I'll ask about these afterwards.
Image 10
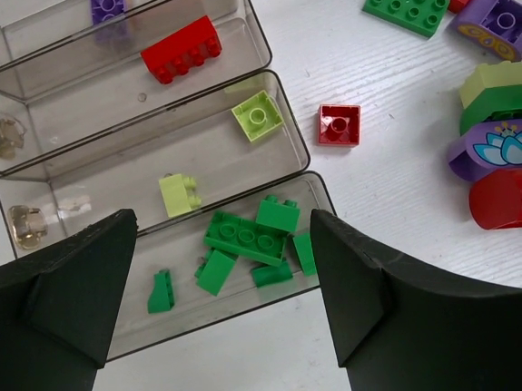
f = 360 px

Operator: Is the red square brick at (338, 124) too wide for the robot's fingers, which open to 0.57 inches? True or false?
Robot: true
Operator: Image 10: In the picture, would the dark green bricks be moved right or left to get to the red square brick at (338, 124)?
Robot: right
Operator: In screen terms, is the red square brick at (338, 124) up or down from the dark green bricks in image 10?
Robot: up
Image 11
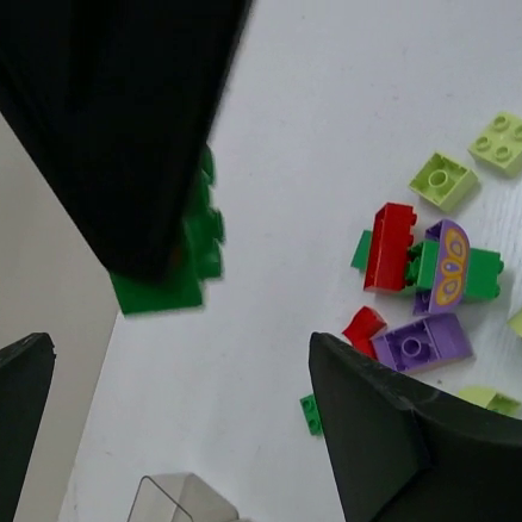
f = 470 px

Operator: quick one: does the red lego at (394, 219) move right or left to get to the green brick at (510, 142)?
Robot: right
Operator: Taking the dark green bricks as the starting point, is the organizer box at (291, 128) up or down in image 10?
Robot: up
